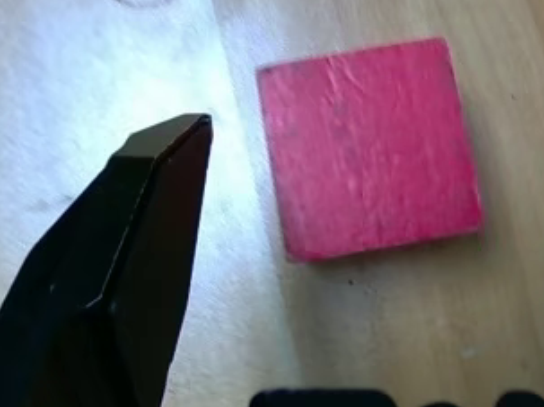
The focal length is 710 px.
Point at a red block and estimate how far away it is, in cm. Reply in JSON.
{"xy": [370, 149], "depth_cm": 14.1}
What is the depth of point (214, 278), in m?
0.170
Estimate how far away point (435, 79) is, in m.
0.144
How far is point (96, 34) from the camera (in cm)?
18.2
